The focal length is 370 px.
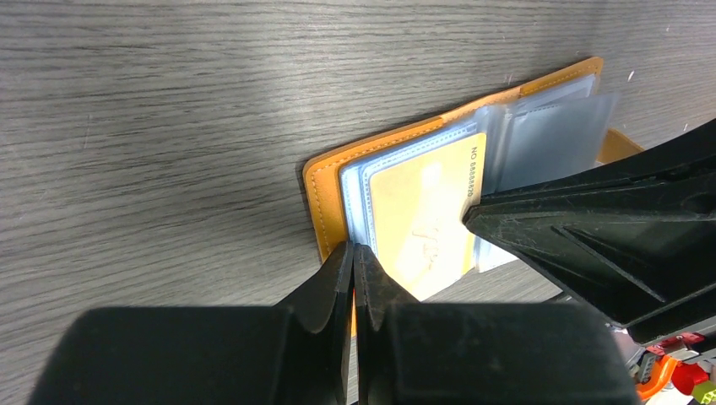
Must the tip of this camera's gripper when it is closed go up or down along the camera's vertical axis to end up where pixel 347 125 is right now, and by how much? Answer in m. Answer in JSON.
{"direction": "up", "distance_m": 0.045}

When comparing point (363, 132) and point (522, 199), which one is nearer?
point (363, 132)

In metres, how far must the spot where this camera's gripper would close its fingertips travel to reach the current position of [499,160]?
0.079

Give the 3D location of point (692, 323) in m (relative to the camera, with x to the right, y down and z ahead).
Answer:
(0.123, 0.044, 0.133)

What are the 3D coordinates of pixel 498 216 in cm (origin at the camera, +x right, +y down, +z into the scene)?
(6.0, 0.6, 15.6)

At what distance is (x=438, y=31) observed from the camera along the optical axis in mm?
125

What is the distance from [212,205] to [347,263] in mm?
46

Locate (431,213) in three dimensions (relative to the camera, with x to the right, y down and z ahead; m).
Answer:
(0.032, 0.004, 0.159)

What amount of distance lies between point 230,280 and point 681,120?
13.08 inches

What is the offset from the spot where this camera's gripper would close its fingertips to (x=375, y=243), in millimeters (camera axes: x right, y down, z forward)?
(10, -2, 1)

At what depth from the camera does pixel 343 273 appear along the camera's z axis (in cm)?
10.5

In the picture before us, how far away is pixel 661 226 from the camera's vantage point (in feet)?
0.440

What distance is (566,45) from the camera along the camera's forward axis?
16.3 centimetres

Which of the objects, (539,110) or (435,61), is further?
(539,110)

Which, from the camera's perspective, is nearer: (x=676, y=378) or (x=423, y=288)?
(x=423, y=288)

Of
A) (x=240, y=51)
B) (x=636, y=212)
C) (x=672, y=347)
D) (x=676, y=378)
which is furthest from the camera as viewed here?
(x=676, y=378)

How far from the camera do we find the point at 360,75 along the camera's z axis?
11.9cm

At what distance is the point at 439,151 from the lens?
5.67 inches

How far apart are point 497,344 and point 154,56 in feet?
0.318

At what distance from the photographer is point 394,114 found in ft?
0.437

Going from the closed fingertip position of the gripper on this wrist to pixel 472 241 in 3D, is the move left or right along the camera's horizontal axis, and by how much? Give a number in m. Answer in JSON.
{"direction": "right", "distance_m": 0.061}

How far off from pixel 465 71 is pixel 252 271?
0.111 m

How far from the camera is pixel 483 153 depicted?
15.7 cm

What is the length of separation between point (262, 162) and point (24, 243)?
0.213 ft

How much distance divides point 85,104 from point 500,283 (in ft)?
0.800

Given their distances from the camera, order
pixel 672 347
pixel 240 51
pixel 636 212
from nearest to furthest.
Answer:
pixel 240 51
pixel 636 212
pixel 672 347

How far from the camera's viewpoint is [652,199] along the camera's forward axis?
0.421 feet
